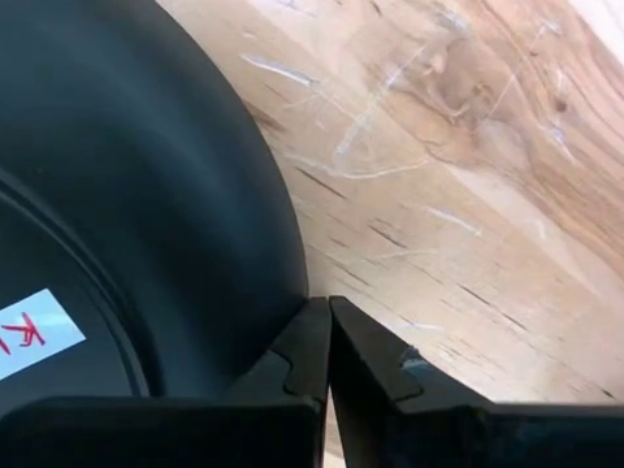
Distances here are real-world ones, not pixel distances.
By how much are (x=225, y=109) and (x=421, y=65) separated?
47mm

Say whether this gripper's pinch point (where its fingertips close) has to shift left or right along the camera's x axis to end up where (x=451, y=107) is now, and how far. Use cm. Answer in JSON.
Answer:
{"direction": "right", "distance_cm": 3.1}

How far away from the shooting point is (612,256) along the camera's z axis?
0.13 metres

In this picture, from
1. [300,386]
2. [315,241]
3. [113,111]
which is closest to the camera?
[300,386]

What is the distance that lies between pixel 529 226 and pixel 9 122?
128 mm

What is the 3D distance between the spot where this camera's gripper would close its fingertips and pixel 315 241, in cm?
1.7

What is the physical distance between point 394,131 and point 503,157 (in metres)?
0.03

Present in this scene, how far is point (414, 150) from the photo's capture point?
0.348 feet

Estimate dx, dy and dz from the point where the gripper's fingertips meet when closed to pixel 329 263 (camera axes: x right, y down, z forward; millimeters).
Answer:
(1, -11, 3)

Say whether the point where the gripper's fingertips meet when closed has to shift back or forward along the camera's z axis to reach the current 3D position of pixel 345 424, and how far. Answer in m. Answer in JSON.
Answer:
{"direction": "back", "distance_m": 0.025}

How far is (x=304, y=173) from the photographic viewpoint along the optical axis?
104 mm

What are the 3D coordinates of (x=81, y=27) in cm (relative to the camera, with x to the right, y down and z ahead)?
(-4.5, -4.0, 7.8)

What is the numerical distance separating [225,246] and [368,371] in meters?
0.04

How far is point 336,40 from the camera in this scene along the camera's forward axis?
0.10m

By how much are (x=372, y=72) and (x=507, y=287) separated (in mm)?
72

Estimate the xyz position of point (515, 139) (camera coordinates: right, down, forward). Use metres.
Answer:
(0.052, -0.024, 0.110)

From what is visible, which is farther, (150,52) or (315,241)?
(315,241)

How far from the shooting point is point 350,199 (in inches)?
4.23

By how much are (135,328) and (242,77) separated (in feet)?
0.21

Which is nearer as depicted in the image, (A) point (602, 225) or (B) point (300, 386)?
(B) point (300, 386)

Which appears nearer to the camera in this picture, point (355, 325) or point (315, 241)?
point (355, 325)

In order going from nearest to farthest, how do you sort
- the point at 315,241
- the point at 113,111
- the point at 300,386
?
the point at 300,386
the point at 113,111
the point at 315,241

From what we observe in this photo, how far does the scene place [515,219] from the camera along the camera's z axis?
0.12 meters

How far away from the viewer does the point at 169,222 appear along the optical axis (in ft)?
0.30

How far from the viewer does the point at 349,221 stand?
0.11 meters

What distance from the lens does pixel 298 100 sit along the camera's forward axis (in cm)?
9.8

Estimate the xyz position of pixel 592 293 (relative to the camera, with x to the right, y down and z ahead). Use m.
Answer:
(0.083, 0.018, 0.129)
